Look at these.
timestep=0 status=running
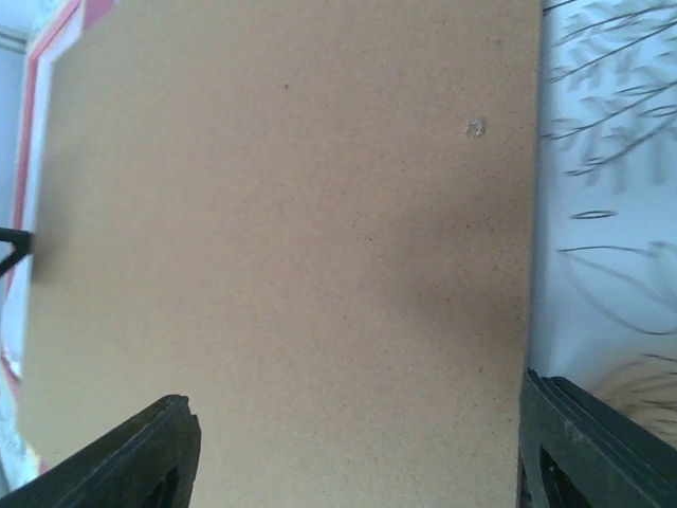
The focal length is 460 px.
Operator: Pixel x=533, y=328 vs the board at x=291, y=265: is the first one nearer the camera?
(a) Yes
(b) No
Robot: a
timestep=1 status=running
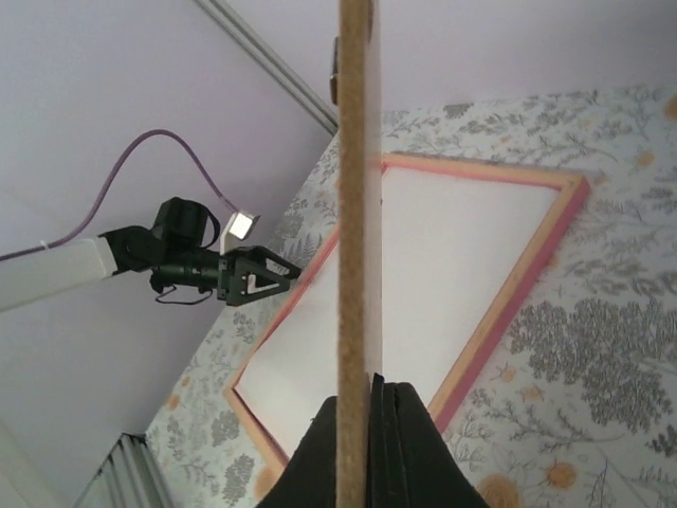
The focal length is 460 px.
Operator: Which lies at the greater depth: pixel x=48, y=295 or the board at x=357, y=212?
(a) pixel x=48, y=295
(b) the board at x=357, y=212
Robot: a
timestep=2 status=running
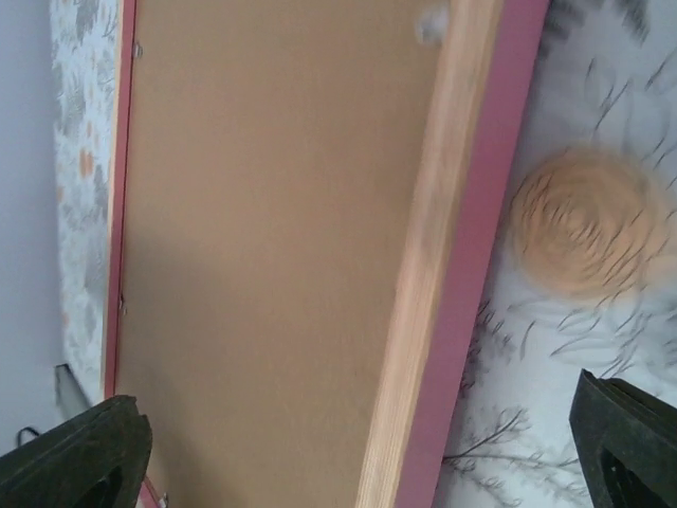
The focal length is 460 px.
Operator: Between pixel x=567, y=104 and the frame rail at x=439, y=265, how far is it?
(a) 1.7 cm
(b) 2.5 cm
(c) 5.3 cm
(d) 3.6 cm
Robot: c
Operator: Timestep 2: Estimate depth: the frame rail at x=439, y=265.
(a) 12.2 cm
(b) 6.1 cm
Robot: a
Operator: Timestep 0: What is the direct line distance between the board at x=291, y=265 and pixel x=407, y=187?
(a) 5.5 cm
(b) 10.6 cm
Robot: a
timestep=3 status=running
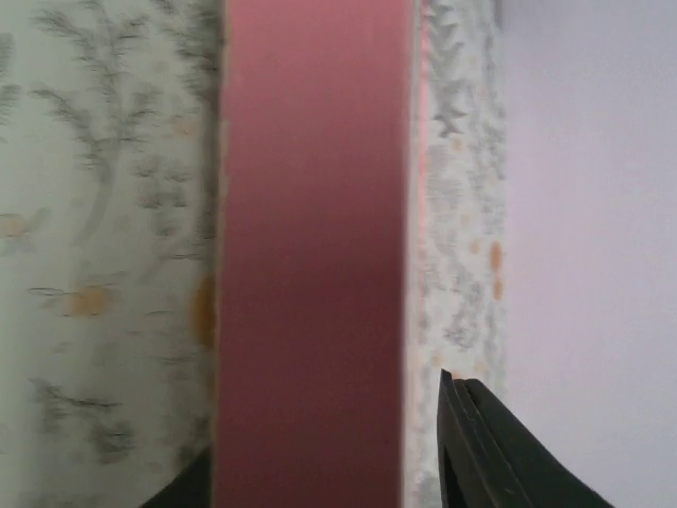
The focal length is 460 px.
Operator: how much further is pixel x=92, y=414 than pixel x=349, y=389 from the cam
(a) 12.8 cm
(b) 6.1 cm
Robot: a
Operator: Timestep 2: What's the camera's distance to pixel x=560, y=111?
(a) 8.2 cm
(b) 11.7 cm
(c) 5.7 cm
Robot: b
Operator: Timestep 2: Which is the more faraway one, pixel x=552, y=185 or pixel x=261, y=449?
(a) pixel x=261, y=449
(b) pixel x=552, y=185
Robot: a
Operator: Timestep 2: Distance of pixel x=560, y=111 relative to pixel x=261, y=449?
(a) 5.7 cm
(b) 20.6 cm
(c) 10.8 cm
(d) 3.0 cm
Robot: b
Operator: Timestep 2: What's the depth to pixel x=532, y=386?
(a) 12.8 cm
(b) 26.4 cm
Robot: a
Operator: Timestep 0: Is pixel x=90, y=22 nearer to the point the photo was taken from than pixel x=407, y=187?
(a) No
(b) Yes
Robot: a
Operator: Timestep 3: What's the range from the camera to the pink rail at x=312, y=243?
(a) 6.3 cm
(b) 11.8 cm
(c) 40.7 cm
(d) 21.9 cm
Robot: a
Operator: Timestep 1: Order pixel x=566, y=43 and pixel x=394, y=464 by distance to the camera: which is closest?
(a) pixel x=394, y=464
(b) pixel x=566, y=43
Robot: a
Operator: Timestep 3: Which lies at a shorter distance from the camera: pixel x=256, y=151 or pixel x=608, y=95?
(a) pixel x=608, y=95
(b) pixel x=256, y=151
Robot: b
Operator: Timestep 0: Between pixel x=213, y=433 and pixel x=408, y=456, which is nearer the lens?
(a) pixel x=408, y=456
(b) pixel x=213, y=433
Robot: a
